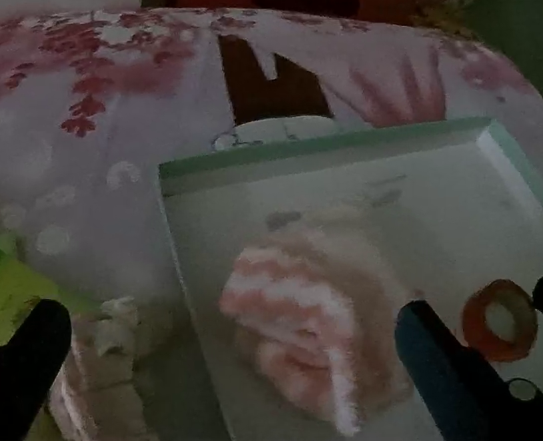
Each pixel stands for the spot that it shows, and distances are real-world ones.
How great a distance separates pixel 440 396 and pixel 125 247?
0.176 m

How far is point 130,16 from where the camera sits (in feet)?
1.087

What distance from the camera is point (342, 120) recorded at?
1.024 feet

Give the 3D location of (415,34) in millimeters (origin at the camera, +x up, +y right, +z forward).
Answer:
(218, 178, 434)

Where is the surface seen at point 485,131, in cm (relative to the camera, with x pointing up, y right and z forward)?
(7.6, 19.5, 32.9)

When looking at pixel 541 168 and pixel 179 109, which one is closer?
pixel 179 109

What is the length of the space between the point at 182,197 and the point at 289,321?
106 mm

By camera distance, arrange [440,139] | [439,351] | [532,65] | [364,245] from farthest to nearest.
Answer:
[532,65], [440,139], [364,245], [439,351]

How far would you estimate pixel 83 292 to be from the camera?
19.1cm

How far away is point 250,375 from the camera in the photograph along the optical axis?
190 mm

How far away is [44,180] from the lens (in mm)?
220

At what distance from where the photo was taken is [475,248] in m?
0.269

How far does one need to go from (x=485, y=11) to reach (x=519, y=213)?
0.854m

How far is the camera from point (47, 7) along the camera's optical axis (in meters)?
0.319

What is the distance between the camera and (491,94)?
401 mm

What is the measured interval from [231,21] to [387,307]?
0.303 m

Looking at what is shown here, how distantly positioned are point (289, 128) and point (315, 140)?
0.048m

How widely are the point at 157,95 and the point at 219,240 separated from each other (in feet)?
0.421

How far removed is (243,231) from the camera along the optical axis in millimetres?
234

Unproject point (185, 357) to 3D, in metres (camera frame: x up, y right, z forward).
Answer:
(-0.067, -0.041, 0.189)

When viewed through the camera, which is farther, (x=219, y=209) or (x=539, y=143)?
(x=539, y=143)

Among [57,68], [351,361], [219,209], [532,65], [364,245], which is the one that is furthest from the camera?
[532,65]

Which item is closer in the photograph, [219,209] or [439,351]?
[439,351]
